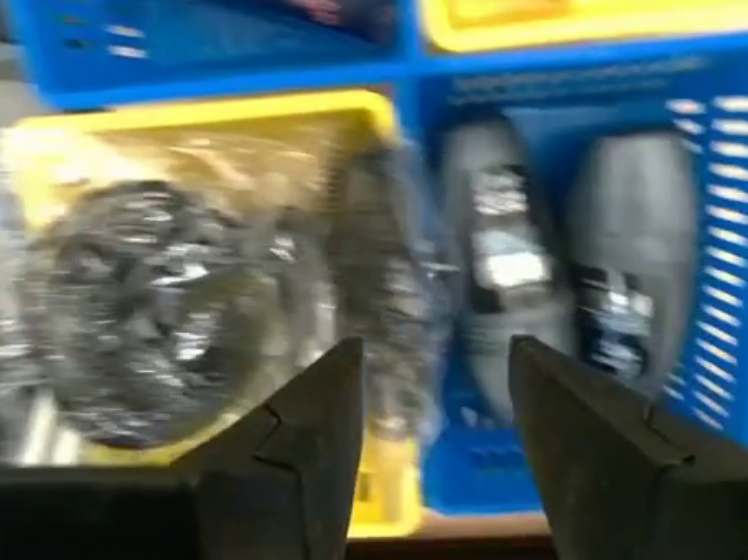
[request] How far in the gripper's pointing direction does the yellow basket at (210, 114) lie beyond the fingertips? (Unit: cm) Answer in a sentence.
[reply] The remaining forward travel before the fingers are even with the yellow basket at (210, 114) is 6.3 cm.
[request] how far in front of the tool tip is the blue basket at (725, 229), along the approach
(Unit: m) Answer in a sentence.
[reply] Ignoring sideways offset, the blue basket at (725, 229) is ahead of the fingertips along the gripper's pointing direction by 0.074 m.
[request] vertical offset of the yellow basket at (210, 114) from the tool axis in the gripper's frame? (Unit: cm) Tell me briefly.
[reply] Move the gripper 4.3 cm up.
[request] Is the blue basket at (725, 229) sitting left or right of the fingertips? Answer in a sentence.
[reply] To center on the blue basket at (725, 229), the arm must translate right.
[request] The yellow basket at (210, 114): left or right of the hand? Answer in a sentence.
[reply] Aligning the TCP with the yellow basket at (210, 114) requires a shift to the left.
